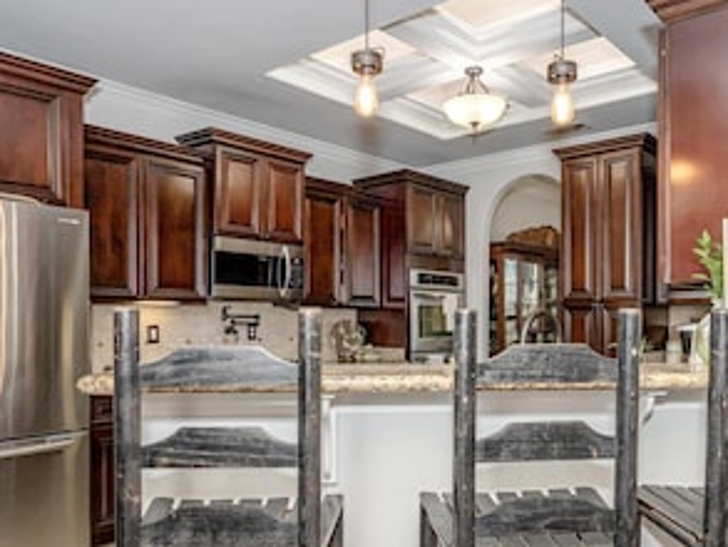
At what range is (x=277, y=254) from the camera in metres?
5.01

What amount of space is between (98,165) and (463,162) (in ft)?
11.1

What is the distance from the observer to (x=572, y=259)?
5.09 metres

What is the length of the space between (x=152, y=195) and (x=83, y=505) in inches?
74.8

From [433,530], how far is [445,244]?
4.67m

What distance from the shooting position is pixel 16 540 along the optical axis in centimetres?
333

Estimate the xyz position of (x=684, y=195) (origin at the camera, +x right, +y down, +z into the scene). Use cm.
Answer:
(126, -30, 260)

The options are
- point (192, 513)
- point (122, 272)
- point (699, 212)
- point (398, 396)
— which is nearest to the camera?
point (192, 513)

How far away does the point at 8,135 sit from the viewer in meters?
3.70

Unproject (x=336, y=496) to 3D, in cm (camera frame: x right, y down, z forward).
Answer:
(-6, 58, 174)

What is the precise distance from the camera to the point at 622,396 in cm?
139

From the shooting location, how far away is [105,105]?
4.78m

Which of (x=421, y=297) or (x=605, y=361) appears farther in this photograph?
(x=421, y=297)

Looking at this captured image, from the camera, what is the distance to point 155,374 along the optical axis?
1.36 metres

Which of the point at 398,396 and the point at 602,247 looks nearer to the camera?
the point at 398,396

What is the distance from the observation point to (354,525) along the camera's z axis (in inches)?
72.5

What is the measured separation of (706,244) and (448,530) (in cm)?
130

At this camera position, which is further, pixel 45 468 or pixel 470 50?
pixel 470 50

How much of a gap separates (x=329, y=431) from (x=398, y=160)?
506 centimetres

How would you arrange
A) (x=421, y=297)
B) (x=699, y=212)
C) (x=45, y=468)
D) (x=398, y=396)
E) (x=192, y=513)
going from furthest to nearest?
(x=421, y=297), (x=45, y=468), (x=699, y=212), (x=398, y=396), (x=192, y=513)

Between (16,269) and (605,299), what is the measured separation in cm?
370

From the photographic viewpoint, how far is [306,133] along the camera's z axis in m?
5.77

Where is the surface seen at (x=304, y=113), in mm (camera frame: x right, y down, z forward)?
(-406, -1157, 5275)
